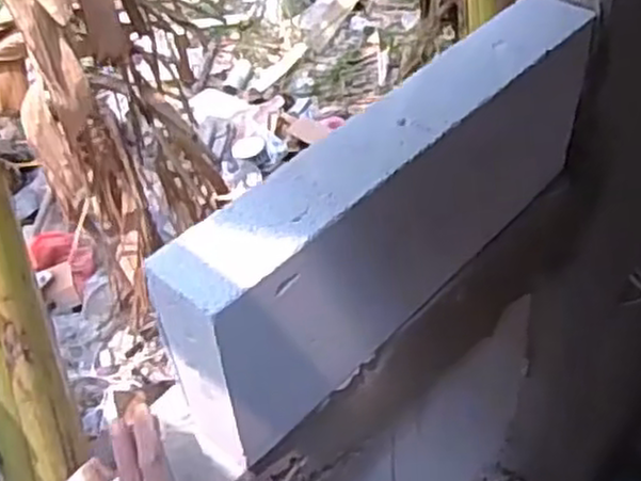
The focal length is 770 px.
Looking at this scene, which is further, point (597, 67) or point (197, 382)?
point (597, 67)

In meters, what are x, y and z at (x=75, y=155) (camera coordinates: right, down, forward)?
(-0.518, -0.180, 1.635)

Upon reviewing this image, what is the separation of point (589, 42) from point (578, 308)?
510 millimetres

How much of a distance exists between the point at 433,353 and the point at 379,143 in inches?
12.09

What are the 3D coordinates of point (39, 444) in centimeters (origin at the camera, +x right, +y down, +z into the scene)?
(-79.6, 57.9, 218.5)

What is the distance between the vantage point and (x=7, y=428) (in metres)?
2.157

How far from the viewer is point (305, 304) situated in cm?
58.3

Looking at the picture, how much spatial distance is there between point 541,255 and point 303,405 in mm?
425

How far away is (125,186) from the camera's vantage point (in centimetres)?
215.6

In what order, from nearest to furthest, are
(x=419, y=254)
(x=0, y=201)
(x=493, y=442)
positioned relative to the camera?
(x=419, y=254) → (x=493, y=442) → (x=0, y=201)

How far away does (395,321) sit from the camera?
0.713m

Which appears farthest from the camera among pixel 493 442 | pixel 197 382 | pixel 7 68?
pixel 7 68

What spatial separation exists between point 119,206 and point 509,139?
1.627 m

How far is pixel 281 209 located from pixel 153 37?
5.535ft

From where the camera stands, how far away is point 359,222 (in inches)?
23.06

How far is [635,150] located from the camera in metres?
2.327

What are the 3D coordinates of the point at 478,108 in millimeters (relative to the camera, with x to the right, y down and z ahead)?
(132, -111, 643)

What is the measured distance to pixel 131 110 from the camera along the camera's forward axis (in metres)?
2.151

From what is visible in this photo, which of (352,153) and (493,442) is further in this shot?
(493,442)

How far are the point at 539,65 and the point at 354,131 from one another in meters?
0.191

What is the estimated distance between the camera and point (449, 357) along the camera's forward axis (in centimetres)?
87.4

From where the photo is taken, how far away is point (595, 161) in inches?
36.59

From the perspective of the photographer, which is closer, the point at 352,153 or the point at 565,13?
the point at 352,153
